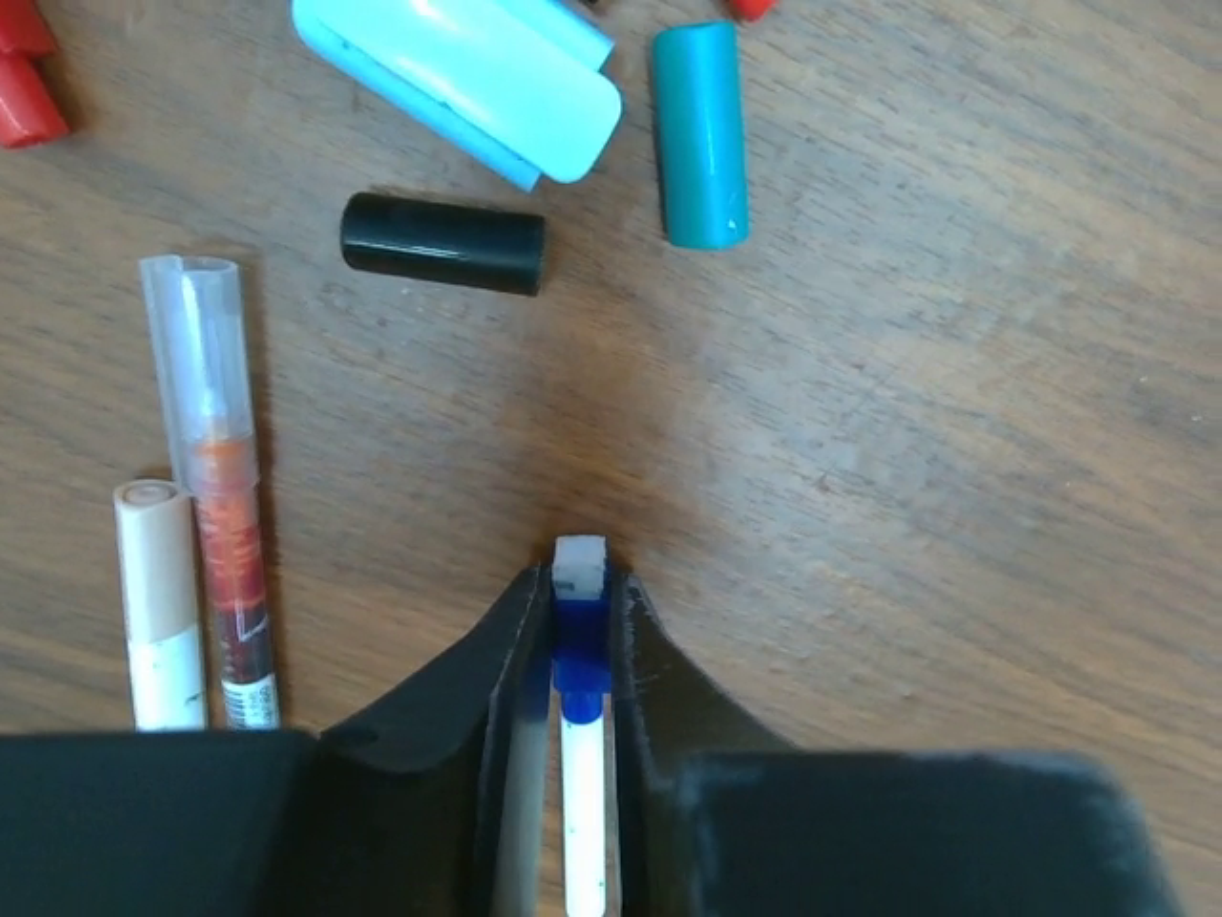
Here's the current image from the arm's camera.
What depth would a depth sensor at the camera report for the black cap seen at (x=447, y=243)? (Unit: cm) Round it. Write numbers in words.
eleven centimetres

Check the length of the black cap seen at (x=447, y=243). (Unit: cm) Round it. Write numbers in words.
three centimetres

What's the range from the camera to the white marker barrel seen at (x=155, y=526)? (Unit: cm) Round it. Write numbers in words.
thirteen centimetres

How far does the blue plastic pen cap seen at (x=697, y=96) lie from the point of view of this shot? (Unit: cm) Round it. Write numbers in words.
ten centimetres

